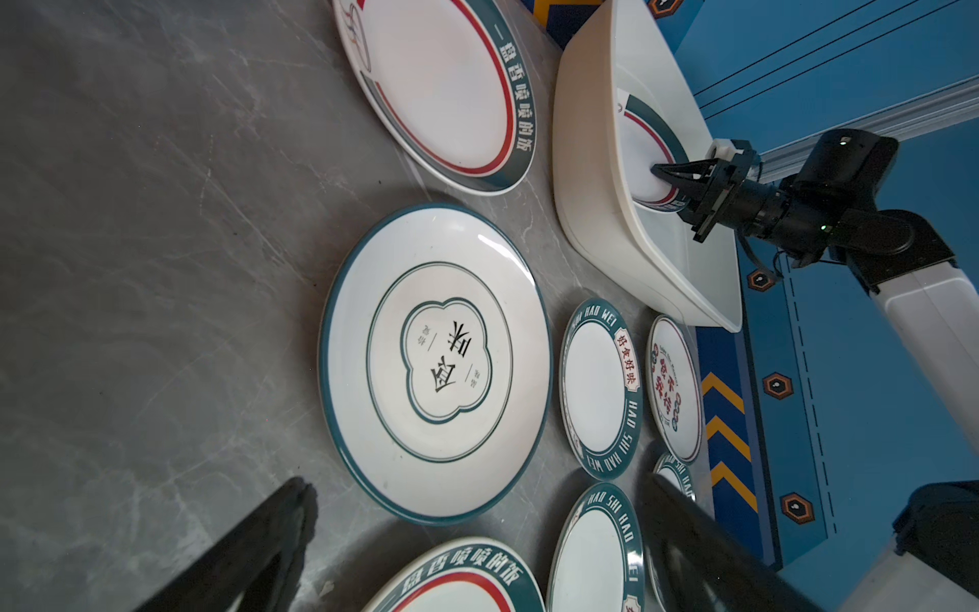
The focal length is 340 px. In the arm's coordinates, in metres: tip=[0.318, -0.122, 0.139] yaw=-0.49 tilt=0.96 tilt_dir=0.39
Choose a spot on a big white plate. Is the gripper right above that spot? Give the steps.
Big white plate: at (596, 572)
Where the gripper would land: (310, 441)
Gap right in the picture ≈ 0.284 m
Gap up in the picture ≈ -0.146 m
Picture right, in the arm's axes = (cos(yaw), sin(yaw)) = (cos(-0.49), sin(-0.49)) = (0.882, -0.471)
Picture up, in the arm's axes = (-sin(yaw), cos(yaw)) = (0.471, 0.882)
Move = gap right * picture right + gap up * picture up = 0.284 * (0.882, -0.471) + (-0.146) * (0.471, 0.882) = (0.182, -0.263) m
New position = tip + move = (0.318, -0.122) + (0.182, -0.263) = (0.500, -0.385) m
Length of the move = sqrt(0.182^2 + (-0.263)^2) = 0.320 m
Lined up (within 0.02 m)? 0.320 >= 0.02, so no
